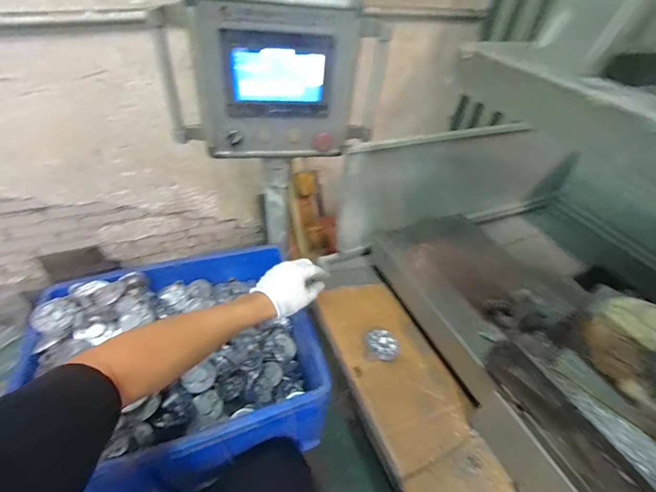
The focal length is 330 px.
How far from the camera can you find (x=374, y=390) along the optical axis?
544 mm

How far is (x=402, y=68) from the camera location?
1529 mm

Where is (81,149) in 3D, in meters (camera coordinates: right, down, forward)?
(-0.896, -0.350, 1.204)

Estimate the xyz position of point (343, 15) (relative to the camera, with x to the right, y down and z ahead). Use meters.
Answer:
(0.026, -0.394, 0.566)

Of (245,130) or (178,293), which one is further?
(178,293)

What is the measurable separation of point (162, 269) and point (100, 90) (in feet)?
2.481

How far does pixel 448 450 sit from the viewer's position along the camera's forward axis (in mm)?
500

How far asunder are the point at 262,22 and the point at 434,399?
0.692m

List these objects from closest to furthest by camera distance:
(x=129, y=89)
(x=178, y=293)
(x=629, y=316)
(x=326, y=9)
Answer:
(x=629, y=316) < (x=326, y=9) < (x=178, y=293) < (x=129, y=89)

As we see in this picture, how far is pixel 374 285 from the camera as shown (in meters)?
0.745

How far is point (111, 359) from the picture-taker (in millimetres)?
375

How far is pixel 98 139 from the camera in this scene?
1.204m

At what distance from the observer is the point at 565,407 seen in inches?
14.73

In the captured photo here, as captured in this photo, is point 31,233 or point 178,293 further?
point 31,233

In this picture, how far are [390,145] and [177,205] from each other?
118.1cm

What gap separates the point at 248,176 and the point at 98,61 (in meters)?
0.648

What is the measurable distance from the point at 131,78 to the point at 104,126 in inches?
8.05

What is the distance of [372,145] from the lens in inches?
25.65

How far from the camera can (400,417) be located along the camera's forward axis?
52.2cm

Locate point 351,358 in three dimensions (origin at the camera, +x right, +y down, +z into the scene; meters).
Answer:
(0.041, 0.194, 0.569)

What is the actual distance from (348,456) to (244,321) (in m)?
0.887

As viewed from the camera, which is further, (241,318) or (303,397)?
(303,397)

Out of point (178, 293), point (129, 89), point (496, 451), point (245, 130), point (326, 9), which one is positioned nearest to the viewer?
point (496, 451)
